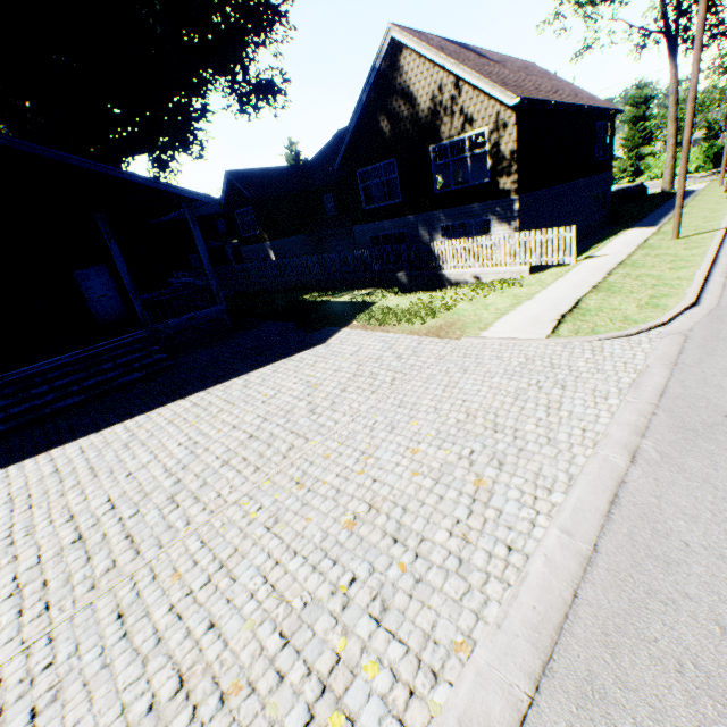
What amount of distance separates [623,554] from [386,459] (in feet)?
8.43

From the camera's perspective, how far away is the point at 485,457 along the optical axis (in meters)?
4.43

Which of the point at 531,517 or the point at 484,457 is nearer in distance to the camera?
the point at 531,517

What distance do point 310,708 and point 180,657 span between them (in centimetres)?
122

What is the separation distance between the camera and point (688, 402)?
184 inches

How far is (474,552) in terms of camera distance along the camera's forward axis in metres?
3.29

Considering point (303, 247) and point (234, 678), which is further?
point (303, 247)

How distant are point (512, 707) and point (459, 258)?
15.4 m

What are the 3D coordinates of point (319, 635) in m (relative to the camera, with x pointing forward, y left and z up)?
(2.88, 0.35, -2.15)

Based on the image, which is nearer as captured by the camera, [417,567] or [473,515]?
[417,567]

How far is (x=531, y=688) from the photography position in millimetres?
2359

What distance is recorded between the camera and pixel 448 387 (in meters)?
6.27

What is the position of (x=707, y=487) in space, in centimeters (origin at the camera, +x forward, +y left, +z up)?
(348, -329, -119)

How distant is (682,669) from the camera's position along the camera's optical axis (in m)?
2.31

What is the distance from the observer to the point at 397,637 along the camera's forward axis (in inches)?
109

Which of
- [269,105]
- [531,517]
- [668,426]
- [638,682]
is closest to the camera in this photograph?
[638,682]

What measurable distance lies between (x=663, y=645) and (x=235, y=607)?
328cm

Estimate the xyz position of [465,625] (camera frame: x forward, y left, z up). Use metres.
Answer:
(2.77, -0.77, -1.99)

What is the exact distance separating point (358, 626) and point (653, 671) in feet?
6.51

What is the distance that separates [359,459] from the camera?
4.91 meters

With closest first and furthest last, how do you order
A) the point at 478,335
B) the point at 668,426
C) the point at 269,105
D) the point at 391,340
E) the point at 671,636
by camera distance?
1. the point at 671,636
2. the point at 668,426
3. the point at 478,335
4. the point at 391,340
5. the point at 269,105

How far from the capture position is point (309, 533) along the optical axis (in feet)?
12.7

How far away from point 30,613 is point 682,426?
291 inches
